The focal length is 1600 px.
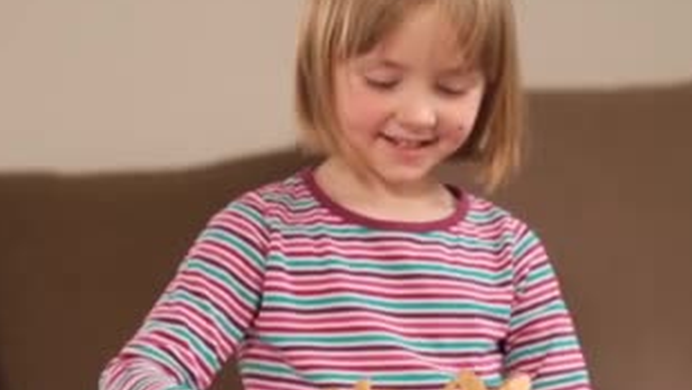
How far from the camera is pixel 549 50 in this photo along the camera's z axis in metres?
2.42

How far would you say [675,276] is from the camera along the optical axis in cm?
211

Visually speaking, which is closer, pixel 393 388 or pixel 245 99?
pixel 393 388

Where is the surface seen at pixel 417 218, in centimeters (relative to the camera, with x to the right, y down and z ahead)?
(5, 2, 121)

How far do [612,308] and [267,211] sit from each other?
96cm

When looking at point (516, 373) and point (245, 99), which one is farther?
point (245, 99)

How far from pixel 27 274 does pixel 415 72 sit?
1045 millimetres

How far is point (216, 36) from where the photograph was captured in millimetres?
2383

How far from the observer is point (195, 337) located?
44.4 inches

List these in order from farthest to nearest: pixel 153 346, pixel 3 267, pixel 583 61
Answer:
pixel 583 61 → pixel 3 267 → pixel 153 346

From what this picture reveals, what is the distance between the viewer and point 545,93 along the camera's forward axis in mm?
2222

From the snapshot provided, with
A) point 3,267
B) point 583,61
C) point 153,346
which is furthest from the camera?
point 583,61

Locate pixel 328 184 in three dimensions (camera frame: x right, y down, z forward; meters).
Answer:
(-0.01, -0.01, 1.24)

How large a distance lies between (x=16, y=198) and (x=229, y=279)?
1.00 m

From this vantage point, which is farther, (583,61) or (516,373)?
(583,61)

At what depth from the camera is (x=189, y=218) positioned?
2071mm

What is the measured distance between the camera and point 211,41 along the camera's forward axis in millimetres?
2383

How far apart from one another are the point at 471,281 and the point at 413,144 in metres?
0.12

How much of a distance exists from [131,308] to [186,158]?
416mm

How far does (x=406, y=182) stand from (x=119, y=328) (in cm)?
86

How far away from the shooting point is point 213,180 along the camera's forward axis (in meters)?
2.11

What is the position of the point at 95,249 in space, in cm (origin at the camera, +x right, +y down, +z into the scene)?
(-32, 7, 205)

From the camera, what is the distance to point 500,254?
122cm
